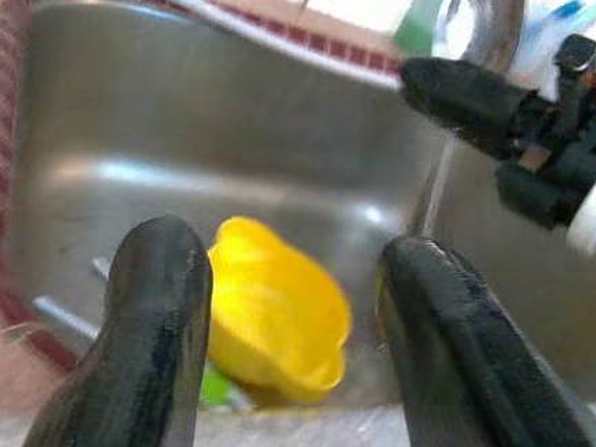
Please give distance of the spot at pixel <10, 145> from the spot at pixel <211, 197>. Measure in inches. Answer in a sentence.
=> The distance of the spot at pixel <10, 145> from the spot at pixel <211, 197> is about 10.6 in.
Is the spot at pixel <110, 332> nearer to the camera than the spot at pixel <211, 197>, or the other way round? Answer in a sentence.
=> Looking at the spot at pixel <211, 197> and the spot at pixel <110, 332>, what sits nearer the lens is the spot at pixel <110, 332>.
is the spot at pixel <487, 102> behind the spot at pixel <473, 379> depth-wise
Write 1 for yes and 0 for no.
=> 1
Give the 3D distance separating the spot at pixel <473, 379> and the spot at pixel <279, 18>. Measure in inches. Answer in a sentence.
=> The straight-line distance between the spot at pixel <473, 379> and the spot at pixel <279, 18> is 16.8 in.
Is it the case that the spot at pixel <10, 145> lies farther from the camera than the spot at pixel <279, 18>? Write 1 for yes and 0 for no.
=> 0
